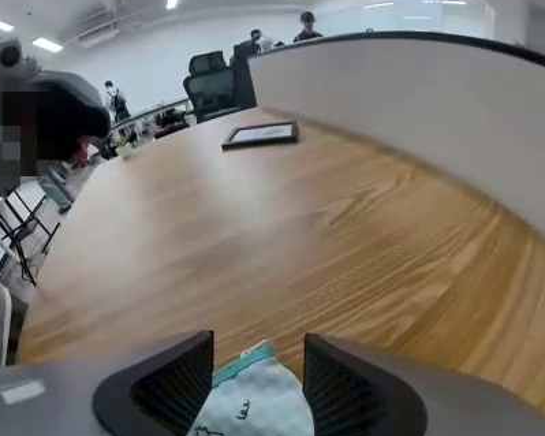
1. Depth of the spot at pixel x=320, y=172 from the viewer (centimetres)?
38.3
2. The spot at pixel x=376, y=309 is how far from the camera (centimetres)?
17.2
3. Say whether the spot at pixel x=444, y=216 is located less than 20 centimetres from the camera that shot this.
No
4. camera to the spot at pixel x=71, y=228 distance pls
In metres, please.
0.384
